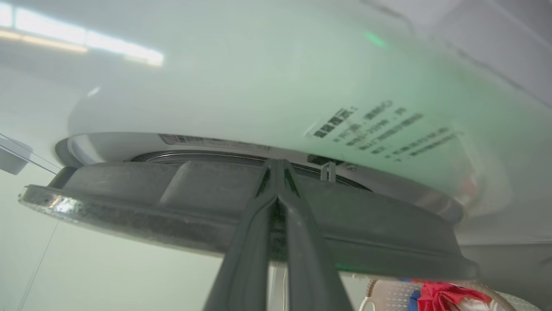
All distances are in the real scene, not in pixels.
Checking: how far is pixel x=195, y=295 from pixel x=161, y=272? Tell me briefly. Going straight from pixel x=195, y=295 to pixel x=161, y=272 covers 9.3 cm.
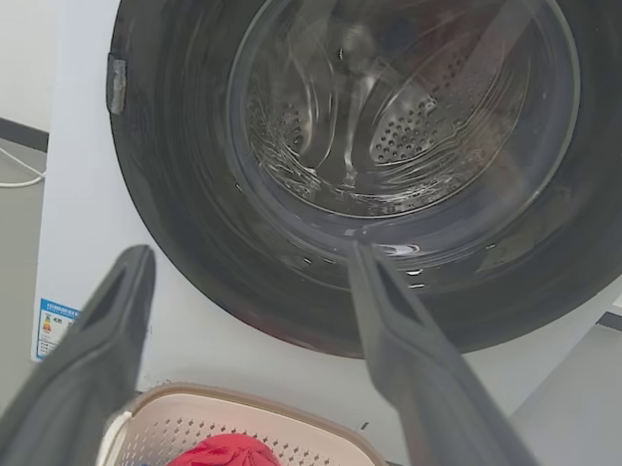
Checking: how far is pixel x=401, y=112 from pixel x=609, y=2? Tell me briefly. Going straight from pixel x=401, y=112 to pixel x=609, y=2 covers 18.2 cm.
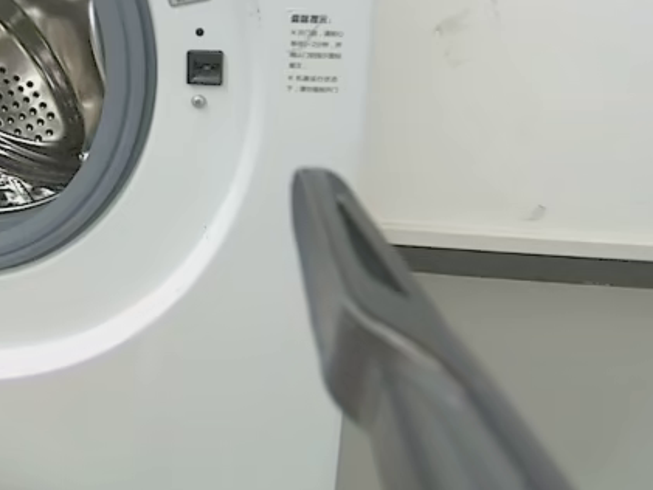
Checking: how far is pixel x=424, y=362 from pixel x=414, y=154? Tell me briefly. Going straight from pixel x=424, y=362 to pixel x=414, y=154 covers 104.8 cm.
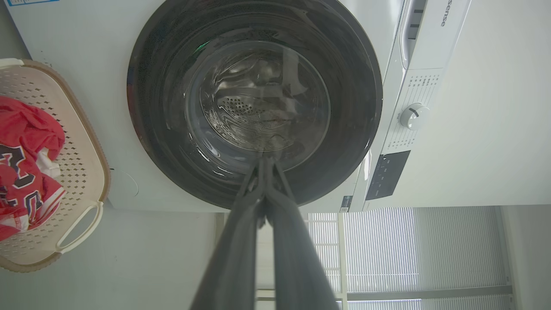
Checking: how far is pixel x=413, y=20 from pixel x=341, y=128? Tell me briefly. Going straight from pixel x=413, y=20 to pixel x=341, y=128 covers 22.4 cm.
